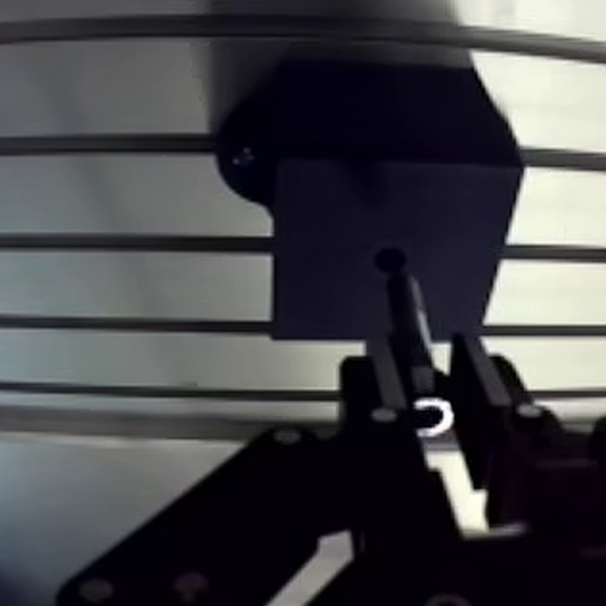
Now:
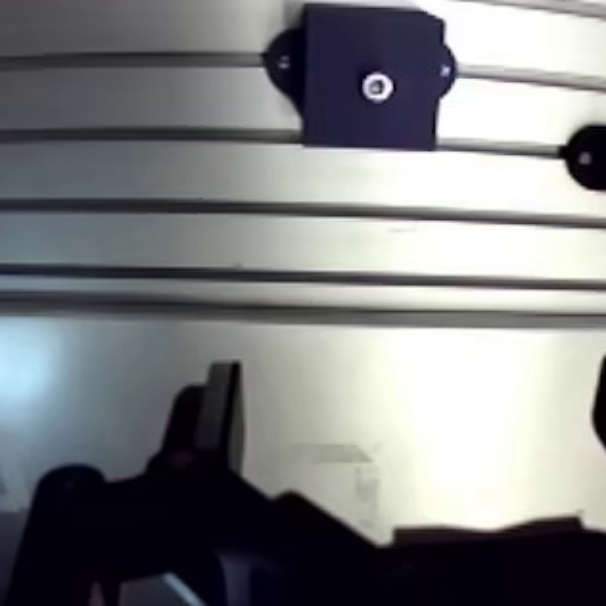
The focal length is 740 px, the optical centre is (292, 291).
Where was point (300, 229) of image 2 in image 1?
[270, 347]
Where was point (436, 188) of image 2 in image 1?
hidden
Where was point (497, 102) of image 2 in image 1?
[575, 199]
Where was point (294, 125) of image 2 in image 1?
[261, 232]
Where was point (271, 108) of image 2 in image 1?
[226, 210]
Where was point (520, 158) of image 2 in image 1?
[592, 264]
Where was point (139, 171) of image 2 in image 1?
[48, 286]
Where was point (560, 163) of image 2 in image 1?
out of view
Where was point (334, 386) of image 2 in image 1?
hidden
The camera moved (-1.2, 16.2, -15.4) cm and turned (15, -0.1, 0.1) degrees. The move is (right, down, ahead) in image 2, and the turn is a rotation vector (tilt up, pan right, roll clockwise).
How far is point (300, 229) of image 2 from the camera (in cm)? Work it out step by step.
Same point in image 1: (270, 347)
Lens distortion: small
Without the rotation = (270, 347) rotated by (-15, 0.1, -0.1) degrees = (270, 551)
Parallax in y = 551 - 229 = 322 px
Pixels from centre = 551 - 291 = 260 px
Depth = (focal length * move down - pixels from centre * move ahead) / parallax = (740 * 16.2 - 260 * (-15.4)) / 322 = (11988 - (-4004)) / 322 = 15992 / 322 = 49.7 cm
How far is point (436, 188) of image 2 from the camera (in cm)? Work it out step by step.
Same point in image 1: hidden, so can't triangulate
Depth by eye ~ 48.4 cm
